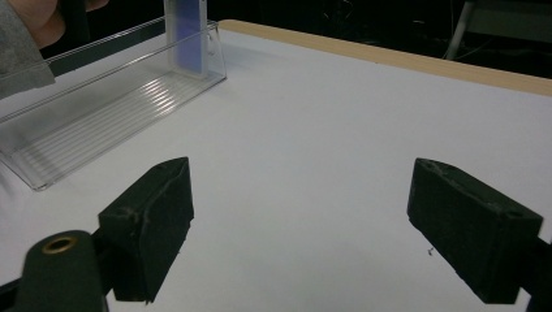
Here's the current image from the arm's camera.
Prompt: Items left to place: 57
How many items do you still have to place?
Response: 57 items

Prompt: Assess if the point at [266, 248] is at a larger distance from the camera than the point at [104, 102]. Write 1 for yes and 0 for no.
Response: 0

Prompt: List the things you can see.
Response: I can see two dark gripper jaws, a white table surface with a wooden-looking edge, a clear plastic tray, an upright item with a blue panel in it, and part of a hand and grey sleeve.

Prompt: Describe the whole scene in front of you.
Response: My two dark jaws are held apart above a mostly bare white surface with a light wood-coloured edge. At the upper left is a clear tray with a ribbed bottom, holding an upright item with a blue panel at its far end. A hand with a grey sleeve is at the top left corner, and the background beyond the table is dark.

Prompt: Depth to the point at [179, 107], please. Give it in inches. Tell me briefly.
Response: The point at [179, 107] sits 13.5 inches from the camera.

Prompt: is the point at [253, 276] closer than 10 inches to the camera
Write 1 for yes and 0 for no.
Response: 1

Prompt: Give the depth of the ribbed rack floor seen at [100, 112] relative to the camera. Give it in inches. Use a full sentence.
Response: The camera is separated from the ribbed rack floor seen at [100, 112] by 13.7 inches.

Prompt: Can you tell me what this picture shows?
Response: It shows my open gripper jaws over a white tabletop, with a clear plastic tray at the upper left and part of someone's hand near it.

